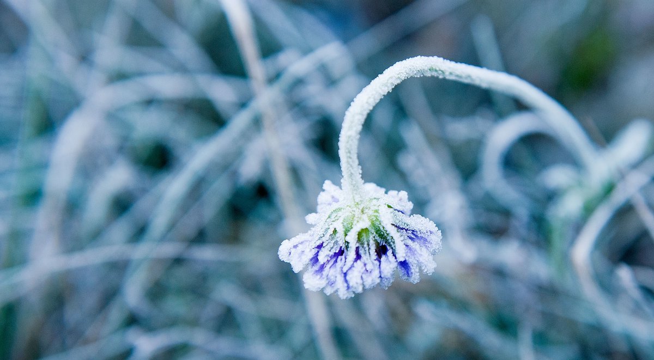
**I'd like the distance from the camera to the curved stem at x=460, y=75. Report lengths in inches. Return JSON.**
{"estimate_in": 5.1}

